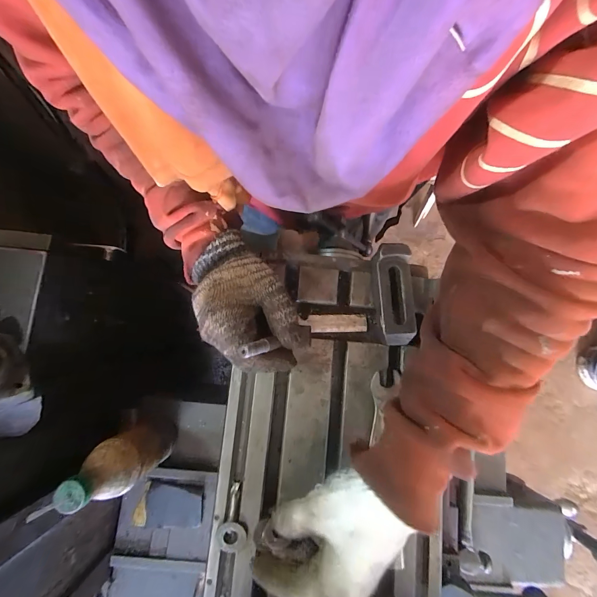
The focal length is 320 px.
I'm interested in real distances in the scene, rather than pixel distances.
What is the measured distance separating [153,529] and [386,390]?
0.420 m

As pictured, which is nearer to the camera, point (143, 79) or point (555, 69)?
point (555, 69)

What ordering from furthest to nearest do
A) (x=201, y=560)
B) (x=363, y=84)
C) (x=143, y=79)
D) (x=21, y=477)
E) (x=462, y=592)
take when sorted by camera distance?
(x=201, y=560) → (x=462, y=592) → (x=21, y=477) → (x=143, y=79) → (x=363, y=84)

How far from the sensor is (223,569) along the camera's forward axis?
328mm

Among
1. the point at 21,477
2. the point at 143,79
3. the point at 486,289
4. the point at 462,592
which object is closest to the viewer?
the point at 143,79

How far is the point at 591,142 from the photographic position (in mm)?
166

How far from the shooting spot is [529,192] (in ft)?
0.697

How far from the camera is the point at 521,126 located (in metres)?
0.170

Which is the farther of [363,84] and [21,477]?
[21,477]

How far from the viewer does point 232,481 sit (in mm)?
344

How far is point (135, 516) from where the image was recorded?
482mm

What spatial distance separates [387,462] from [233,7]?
28.4cm

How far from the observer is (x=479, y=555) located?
0.470 meters

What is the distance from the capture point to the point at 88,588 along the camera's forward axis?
1.380 feet

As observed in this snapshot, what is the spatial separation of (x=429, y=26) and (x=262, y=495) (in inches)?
15.62

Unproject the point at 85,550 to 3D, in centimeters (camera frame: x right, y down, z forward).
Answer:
(-27.6, 32.7, 41.1)

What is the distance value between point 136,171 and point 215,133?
0.575 ft

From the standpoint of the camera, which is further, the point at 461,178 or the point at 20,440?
the point at 20,440

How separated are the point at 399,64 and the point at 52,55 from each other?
274 mm

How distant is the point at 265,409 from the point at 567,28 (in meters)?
0.363

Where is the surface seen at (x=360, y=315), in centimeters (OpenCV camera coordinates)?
(8.1, 2.2, 41.3)

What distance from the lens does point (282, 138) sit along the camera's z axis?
0.242 m

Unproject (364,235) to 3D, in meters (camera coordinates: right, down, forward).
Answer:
(0.118, -0.113, 0.572)
